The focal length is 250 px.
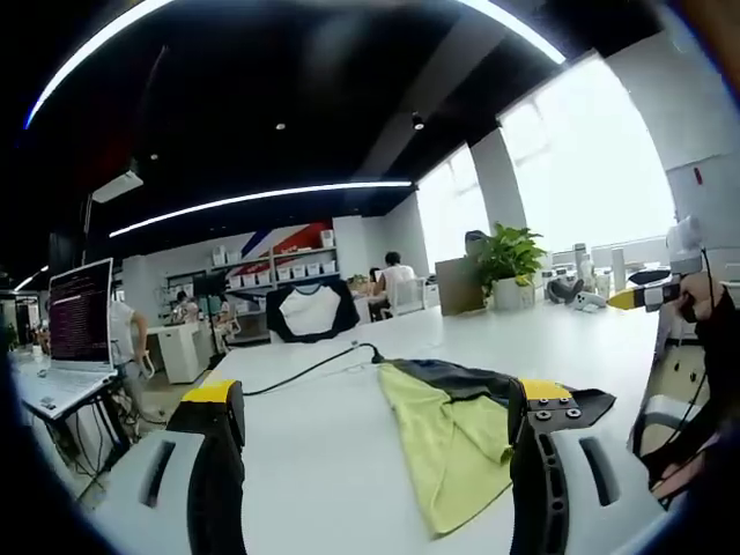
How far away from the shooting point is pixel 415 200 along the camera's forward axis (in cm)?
470.8

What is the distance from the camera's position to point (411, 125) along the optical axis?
266.3 cm

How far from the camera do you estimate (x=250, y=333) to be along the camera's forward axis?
4.54 meters

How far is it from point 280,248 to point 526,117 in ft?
16.99

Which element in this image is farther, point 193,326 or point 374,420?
point 193,326

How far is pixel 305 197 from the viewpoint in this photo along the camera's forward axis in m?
4.48

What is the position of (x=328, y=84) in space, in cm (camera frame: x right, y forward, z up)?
(-48.0, 179.4, 183.8)

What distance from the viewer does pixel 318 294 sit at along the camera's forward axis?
1.28 metres

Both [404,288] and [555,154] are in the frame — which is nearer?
[555,154]

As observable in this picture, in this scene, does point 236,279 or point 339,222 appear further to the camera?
point 339,222

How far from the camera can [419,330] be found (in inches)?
35.97

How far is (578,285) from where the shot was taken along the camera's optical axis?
684 millimetres

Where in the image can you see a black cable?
[312, 364]

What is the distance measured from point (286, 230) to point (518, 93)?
16.919 ft

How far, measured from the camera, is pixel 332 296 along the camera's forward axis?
128.9 cm

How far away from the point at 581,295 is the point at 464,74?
7.660ft

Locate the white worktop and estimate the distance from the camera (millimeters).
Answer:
(324,463), 240 millimeters

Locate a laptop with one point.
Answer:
[69,347]

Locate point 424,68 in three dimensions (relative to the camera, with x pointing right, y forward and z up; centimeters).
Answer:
(44.0, 165.5, 194.8)

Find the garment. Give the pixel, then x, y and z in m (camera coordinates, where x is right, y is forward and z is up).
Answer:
(463, 422), at (0.119, 0.281, -0.208)

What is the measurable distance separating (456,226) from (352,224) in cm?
269.6
